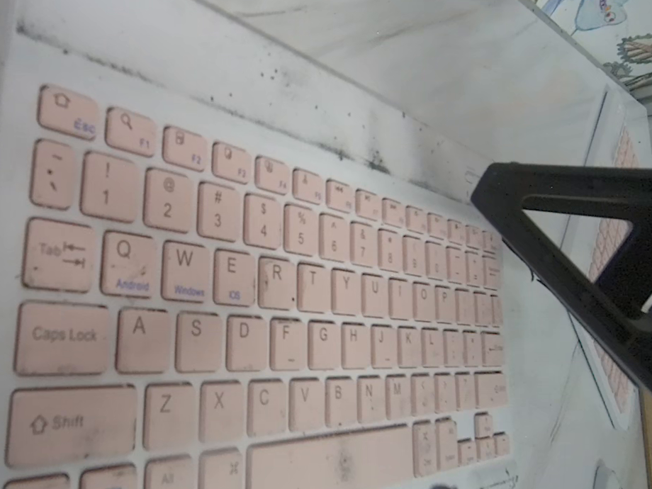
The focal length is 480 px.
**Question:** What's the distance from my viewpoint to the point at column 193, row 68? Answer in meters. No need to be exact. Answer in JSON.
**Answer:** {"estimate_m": 0.13}

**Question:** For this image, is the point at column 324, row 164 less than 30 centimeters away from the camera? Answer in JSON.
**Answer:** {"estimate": true}

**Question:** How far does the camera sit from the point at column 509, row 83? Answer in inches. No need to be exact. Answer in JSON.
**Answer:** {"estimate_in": 13}

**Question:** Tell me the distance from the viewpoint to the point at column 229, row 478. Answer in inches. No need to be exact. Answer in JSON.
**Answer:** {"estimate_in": 5}

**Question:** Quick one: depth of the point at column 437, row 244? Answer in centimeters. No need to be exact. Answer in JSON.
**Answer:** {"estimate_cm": 21}

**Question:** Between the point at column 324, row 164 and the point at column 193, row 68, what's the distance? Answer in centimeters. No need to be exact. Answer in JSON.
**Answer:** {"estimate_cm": 5}

